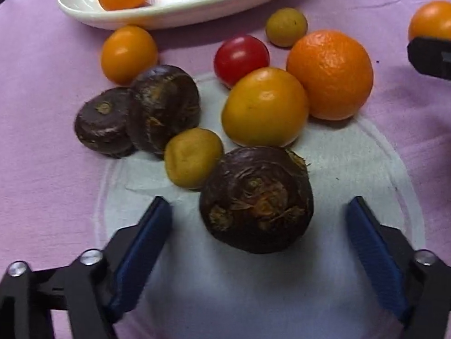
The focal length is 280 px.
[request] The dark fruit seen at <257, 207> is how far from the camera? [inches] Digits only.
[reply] 3.8
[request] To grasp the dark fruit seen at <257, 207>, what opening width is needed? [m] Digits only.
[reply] 0.043
